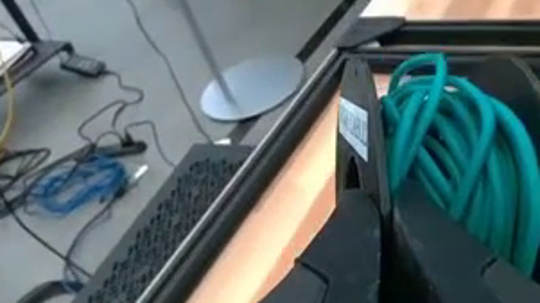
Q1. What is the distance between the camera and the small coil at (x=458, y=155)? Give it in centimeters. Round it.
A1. 10

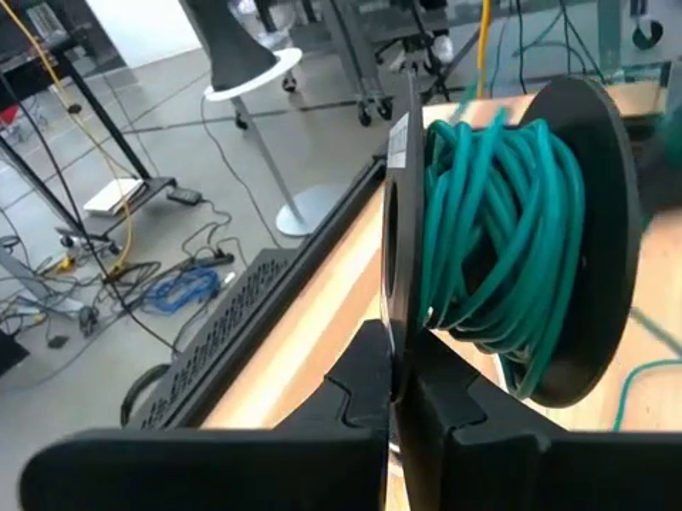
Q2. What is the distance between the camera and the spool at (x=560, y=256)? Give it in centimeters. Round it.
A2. 9

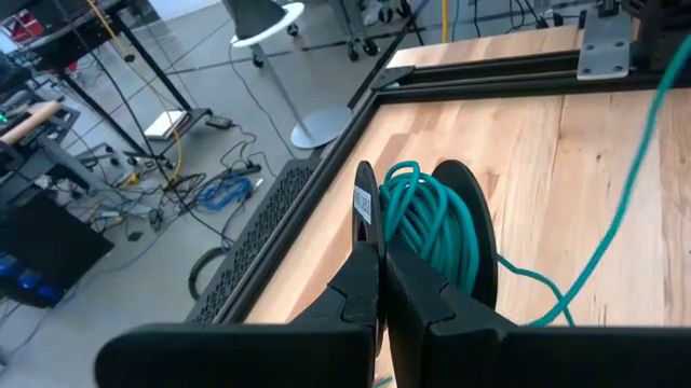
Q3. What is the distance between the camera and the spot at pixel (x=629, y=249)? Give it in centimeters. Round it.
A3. 29

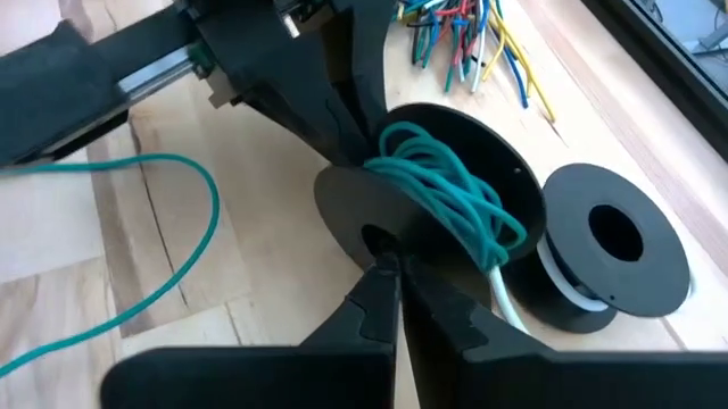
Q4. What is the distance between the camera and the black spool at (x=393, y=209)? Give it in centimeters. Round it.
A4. 11

